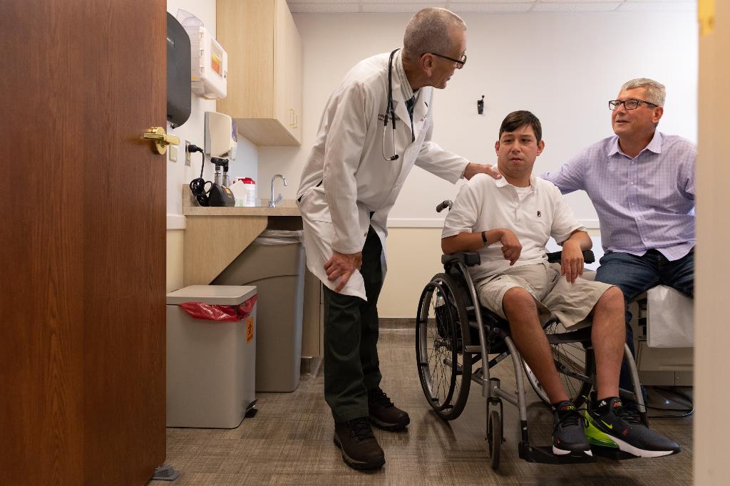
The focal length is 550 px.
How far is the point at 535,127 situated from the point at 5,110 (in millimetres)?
1585

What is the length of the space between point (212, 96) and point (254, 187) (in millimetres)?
543

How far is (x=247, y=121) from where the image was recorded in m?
3.05

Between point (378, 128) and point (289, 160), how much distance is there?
231cm

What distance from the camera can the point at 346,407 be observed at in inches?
66.3

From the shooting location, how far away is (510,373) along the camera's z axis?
106 inches

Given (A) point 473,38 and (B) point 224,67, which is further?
(A) point 473,38

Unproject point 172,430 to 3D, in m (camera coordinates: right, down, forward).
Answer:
(-0.67, 0.65, 1.90)

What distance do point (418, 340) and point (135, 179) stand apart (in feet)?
4.13

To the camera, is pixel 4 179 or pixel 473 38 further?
pixel 473 38

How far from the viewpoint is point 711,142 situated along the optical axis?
48 centimetres

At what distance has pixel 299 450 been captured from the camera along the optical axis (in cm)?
172

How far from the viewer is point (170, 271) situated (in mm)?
2139

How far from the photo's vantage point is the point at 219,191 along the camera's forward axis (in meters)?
2.37

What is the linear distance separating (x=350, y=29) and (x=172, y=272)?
7.93ft

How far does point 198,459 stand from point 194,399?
0.29 m

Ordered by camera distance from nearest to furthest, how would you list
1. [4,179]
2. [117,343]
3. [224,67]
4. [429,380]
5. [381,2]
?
[4,179] → [117,343] → [429,380] → [224,67] → [381,2]

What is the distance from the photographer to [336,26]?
383 cm

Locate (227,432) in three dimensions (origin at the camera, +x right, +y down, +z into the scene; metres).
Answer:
(-0.47, 0.65, 1.88)

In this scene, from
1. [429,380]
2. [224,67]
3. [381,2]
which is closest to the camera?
[429,380]

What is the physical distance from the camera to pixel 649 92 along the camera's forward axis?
2.12 meters

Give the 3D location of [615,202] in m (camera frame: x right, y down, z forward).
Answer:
(1.02, -0.16, 2.22)

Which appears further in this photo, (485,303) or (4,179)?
(485,303)
